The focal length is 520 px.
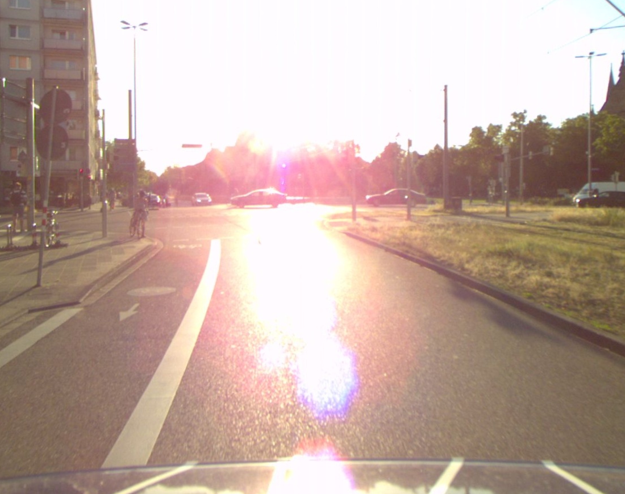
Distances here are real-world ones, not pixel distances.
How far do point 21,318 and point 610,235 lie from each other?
50.6ft

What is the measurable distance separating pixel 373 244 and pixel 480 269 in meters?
4.37

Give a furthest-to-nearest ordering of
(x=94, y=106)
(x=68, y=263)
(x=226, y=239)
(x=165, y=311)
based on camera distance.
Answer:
(x=94, y=106), (x=226, y=239), (x=68, y=263), (x=165, y=311)

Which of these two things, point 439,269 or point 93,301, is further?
point 439,269

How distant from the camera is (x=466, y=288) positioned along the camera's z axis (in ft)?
25.7

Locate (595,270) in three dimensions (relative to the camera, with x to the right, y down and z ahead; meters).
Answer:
(4.92, 0.38, 9.46)

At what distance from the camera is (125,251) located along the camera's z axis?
521 inches

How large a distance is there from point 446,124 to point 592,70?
29.4 metres

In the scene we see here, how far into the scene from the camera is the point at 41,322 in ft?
22.2

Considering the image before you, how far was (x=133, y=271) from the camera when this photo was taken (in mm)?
10949

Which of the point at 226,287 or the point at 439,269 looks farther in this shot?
the point at 439,269

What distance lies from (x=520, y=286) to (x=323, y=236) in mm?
9419

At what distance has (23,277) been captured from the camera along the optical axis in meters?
9.63

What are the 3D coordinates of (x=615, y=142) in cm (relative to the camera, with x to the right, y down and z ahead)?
(4208, -1486, 7412)

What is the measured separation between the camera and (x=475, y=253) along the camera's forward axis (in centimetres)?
1120

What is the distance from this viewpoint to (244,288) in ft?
28.6

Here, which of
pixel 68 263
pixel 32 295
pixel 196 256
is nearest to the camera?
pixel 32 295

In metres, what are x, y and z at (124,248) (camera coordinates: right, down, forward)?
(-5.32, 0.02, 14.23)

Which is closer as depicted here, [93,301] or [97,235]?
[93,301]

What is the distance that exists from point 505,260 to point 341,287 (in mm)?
3570

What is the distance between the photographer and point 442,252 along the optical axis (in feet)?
35.6

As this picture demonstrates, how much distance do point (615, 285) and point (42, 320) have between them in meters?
8.26

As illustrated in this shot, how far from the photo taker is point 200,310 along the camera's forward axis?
732 centimetres
